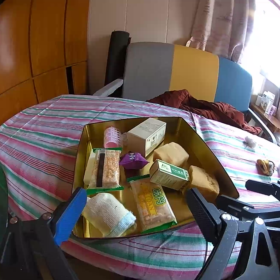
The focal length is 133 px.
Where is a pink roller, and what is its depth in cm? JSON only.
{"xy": [112, 134], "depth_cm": 32.0}
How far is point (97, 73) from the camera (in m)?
1.224
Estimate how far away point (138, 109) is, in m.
0.508
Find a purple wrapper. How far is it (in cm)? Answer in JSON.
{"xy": [134, 160], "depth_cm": 25.0}
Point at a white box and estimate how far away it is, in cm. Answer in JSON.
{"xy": [147, 135], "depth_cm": 28.5}
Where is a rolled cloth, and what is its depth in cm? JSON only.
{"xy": [107, 213], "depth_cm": 16.5}
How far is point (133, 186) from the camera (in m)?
0.228
